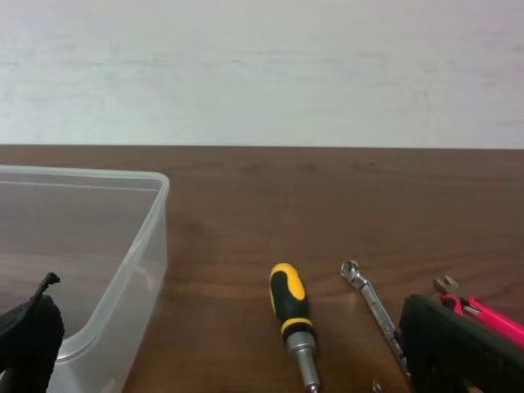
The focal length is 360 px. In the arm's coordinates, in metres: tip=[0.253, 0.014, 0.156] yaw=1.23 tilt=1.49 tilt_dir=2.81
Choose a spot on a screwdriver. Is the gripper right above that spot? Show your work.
Screwdriver: pixel (287, 290)
Spot straight below the gripper: below the picture
Error right in the picture ≈ 0.043 m
Error up in the picture ≈ 0.149 m
Picture right, in the arm's axes = (cos(yaw), sin(yaw)) = (cos(1.23), sin(1.23)) = (0.334, 0.942)
Picture up, in the arm's axes = (-sin(yaw), cos(yaw)) = (-0.942, 0.334)
Move = error right * picture right + error up * picture up = 0.043 * (0.334, 0.942) + 0.149 * (-0.942, 0.334) = (-0.126, 0.090) m
Goal = tip + move = (0.253, 0.014) + (-0.126, 0.090) = (0.127, 0.104) m
Distance to move = sqrt((-0.126)^2 + 0.090^2) = 0.155 m
Lined up (within 0.02 m)? 0.155 >= 0.02, so no
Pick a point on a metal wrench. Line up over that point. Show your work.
Metal wrench: pixel (350, 273)
Spot straight below the gripper: below the picture
Error right in the picture ≈ 0.110 m
Error up in the picture ≈ 0.195 m
Picture right, in the arm's axes = (cos(yaw), sin(yaw)) = (cos(1.23), sin(1.23)) = (0.334, 0.942)
Picture up, in the arm's axes = (-sin(yaw), cos(yaw)) = (-0.942, 0.334)
Move = error right * picture right + error up * picture up = 0.110 * (0.334, 0.942) + 0.195 * (-0.942, 0.334) = (-0.147, 0.169) m
Goal = tip + move = (0.253, 0.014) + (-0.147, 0.169) = (0.106, 0.183) m
Distance to move = sqrt((-0.147)^2 + 0.169^2) = 0.224 m
Already lined up (within 0.02 m)? 0.224 >= 0.02, so no
